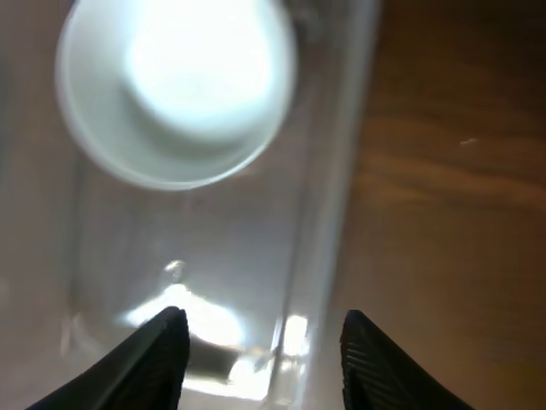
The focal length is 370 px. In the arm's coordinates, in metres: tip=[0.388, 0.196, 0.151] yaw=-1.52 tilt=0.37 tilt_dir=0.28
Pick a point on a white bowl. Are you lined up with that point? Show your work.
White bowl: at (176, 92)
Spot straight below the gripper: (282, 239)
Offset right in the picture: about -0.060 m
Offset up in the picture: about 0.090 m
Picture right, in the arm's axes = (cos(yaw), sin(yaw)) = (cos(-1.52), sin(-1.52)) = (0.051, -0.999)
Picture up, in the arm's axes = (-sin(yaw), cos(yaw)) = (0.999, 0.051)
Move = offset right * picture right + offset up * picture up = -0.060 * (0.051, -0.999) + 0.090 * (0.999, 0.051) = (0.087, 0.065) m
Target = tip + move = (0.388, 0.196) + (0.087, 0.065) = (0.475, 0.261) m
Distance to move = sqrt(0.087^2 + 0.065^2) = 0.109 m
Lined up (within 0.02 m)? 0.109 >= 0.02, so no
